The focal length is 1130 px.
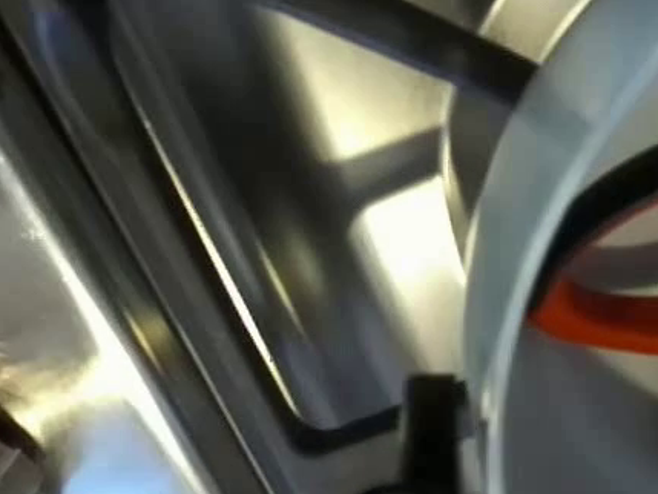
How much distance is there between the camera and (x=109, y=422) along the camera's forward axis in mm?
246

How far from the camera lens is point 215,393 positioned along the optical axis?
0.798 feet

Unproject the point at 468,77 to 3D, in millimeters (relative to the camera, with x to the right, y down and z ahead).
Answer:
(26, -31, 209)

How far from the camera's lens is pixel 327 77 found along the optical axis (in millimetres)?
276

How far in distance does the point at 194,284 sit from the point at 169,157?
0.025 meters

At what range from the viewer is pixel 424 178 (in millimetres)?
290

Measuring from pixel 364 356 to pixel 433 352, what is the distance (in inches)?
0.87

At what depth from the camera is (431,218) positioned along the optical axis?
0.295 meters

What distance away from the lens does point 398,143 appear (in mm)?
285

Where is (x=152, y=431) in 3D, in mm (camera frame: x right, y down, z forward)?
(-38, 40, 245)

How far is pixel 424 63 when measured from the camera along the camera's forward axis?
0.207 metres

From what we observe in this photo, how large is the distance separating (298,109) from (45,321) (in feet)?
0.270

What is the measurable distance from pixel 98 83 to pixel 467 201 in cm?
11.6

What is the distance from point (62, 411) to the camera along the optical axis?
0.246 meters

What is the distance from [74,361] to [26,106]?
5.4 cm

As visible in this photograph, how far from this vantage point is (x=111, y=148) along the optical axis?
21.0 centimetres

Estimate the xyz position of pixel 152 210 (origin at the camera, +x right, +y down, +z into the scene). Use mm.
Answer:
(-33, -7, 215)
